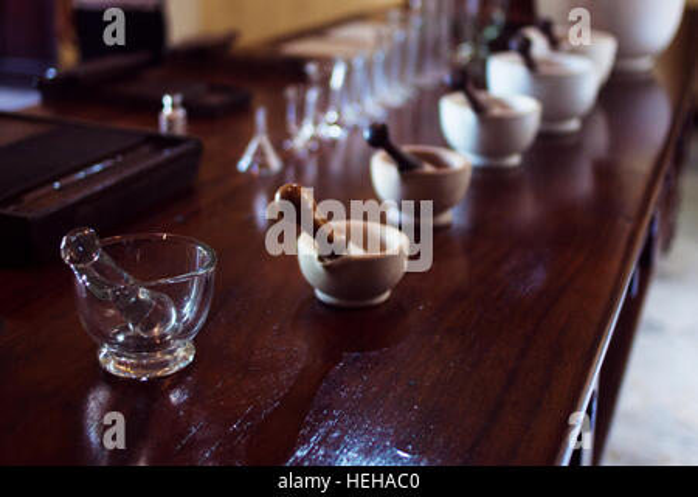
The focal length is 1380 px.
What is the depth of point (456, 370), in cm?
96.9
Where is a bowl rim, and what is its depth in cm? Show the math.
Position in the image: (165, 238)
Edges: (101, 241), (216, 266)
Apparent size = sqrt((216 - 101)**2 + (266 - 241)**2) = 118 px
Actual size ~ 8.1 cm
Depth = focal length * actual size / apparent size = 1380 * 8.1 / 118 = 94.7 cm
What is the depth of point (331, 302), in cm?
105.1
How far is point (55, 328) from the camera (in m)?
1.003
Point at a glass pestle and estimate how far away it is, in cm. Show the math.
Position in the image: (118, 286)
Edges: (64, 238), (171, 334)
Apparent size = sqrt((171 - 64)**2 + (334 - 238)**2) = 144 px
Actual size ~ 9.8 cm
Depth = focal length * actual size / apparent size = 1380 * 9.8 / 144 = 93.9 cm
